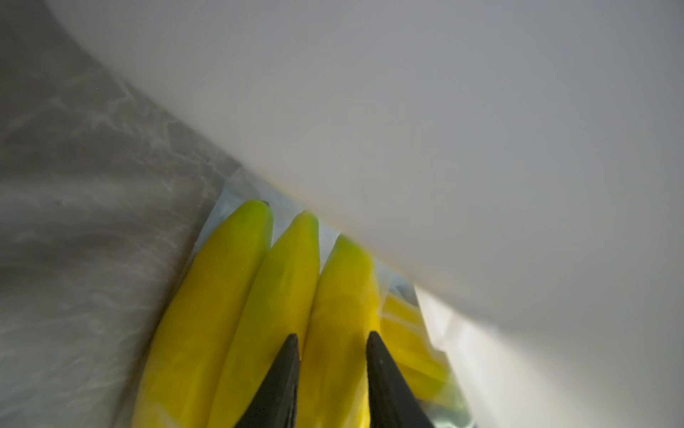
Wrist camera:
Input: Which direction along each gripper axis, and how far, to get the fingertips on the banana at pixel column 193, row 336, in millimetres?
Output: Left 57 mm, then up 2 mm, then forward 3 mm
